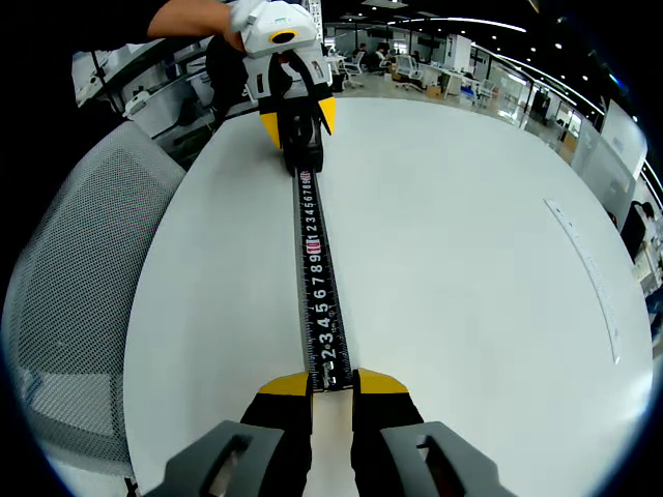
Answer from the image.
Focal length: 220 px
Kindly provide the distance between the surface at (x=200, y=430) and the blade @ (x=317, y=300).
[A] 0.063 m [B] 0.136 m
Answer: B
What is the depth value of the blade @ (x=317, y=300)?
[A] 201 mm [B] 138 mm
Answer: B
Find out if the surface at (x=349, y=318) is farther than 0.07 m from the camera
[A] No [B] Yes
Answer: B
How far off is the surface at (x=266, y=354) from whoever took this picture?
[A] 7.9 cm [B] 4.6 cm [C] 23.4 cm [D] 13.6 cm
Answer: D
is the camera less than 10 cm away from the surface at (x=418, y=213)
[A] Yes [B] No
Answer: B
